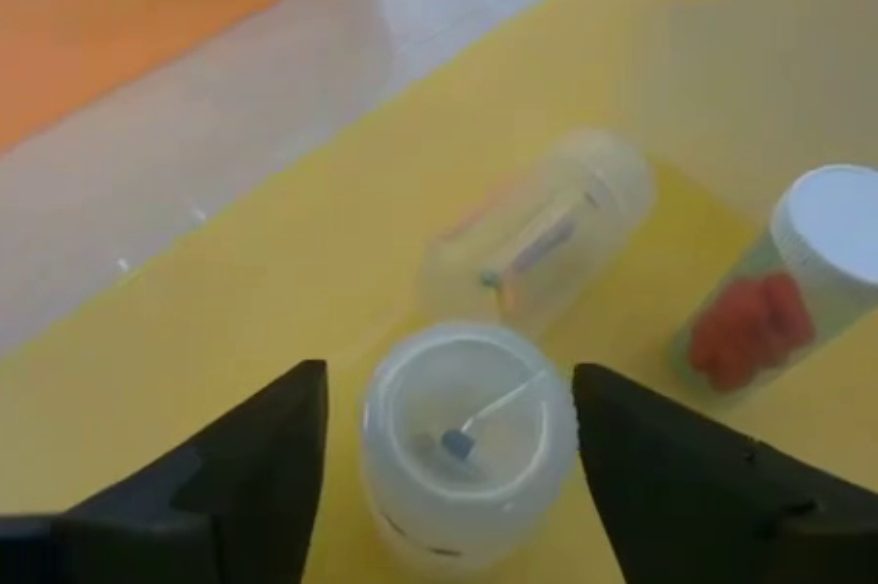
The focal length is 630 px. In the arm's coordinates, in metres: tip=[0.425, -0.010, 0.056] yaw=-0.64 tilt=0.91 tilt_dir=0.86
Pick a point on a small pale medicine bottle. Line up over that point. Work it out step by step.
Small pale medicine bottle: pixel (463, 445)
Going straight down, the gripper lands at: (452, 392)
Gap right in the image ≈ 0.001 m
Gap up in the image ≈ -0.010 m
Image right, in the arm's axes = (cos(yaw), sin(yaw)) = (cos(-0.64), sin(-0.64)) = (0.802, -0.597)
Image up, in the arm's axes = (-sin(yaw), cos(yaw)) = (0.597, 0.802)
Move = gap right × image right + gap up × image up = 0.001 × (0.802, -0.597) + (-0.010) × (0.597, 0.802) = (-0.005, -0.009) m
Target = tip + move = (0.425, -0.010) + (-0.005, -0.009) = (0.420, -0.019) m
Distance to move = √((-0.005)² + (-0.009)²) = 0.010 m
Lined up before the move (within 0.02 m)? 0.010 < 0.02, so yes
